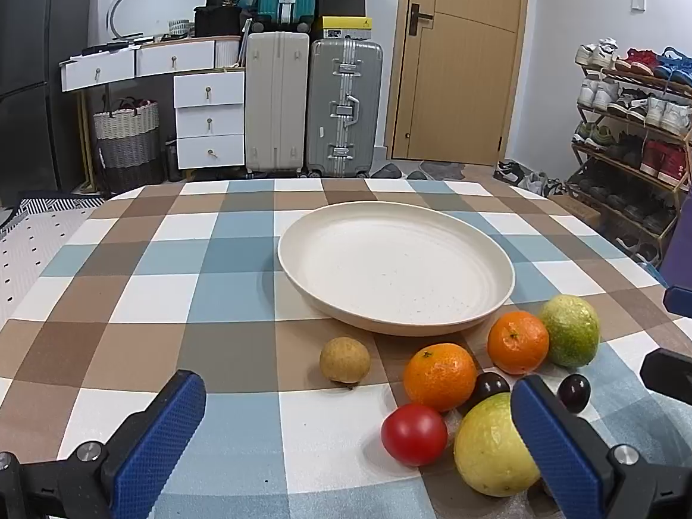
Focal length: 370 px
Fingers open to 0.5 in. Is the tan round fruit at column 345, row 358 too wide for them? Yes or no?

Yes

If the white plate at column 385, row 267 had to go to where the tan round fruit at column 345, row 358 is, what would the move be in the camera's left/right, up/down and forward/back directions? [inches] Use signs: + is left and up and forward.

[1.1, -1.9, -4.5]

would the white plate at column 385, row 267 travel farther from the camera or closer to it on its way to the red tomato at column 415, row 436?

closer

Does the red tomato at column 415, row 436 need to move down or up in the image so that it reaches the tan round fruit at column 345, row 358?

up

